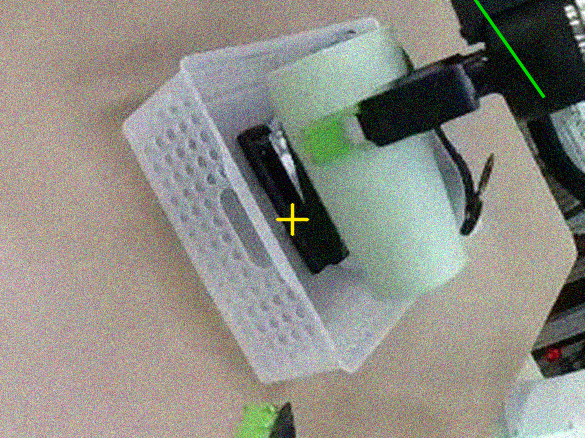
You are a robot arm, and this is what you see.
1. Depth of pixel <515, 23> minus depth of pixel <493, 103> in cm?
-69.5
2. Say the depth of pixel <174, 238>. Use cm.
51.9
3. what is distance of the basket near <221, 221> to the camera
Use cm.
49.4
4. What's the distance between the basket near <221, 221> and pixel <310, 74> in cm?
11.4
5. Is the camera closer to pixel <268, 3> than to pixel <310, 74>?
Nope
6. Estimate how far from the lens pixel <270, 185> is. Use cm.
57.5
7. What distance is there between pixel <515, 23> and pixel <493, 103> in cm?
71.7
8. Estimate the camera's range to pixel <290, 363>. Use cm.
50.8
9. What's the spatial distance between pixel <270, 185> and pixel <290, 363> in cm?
13.4
